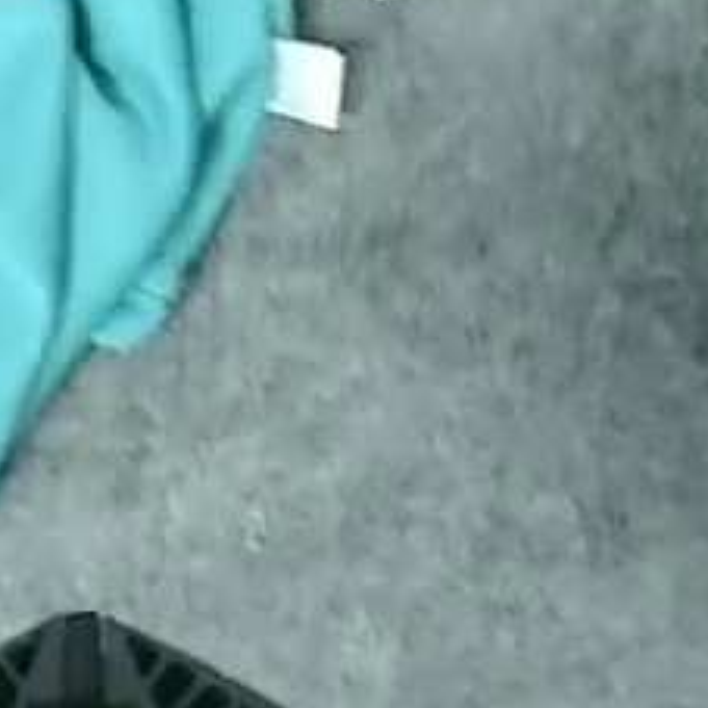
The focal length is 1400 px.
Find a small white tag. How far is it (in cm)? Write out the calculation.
Position in the image: (310, 70)
Opposite edges: (304, 124), (312, 46)
Apparent span = √((312 − 304)² + (124 − 46)²) = 78 px
Real span ≈ 1.3 cm
Depth = focal length × real span ÷ apparent span = 1400 × 1.3 ÷ 78 = 23.3 cm
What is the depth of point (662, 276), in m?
0.248
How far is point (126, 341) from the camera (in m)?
0.248
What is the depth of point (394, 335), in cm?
25.4
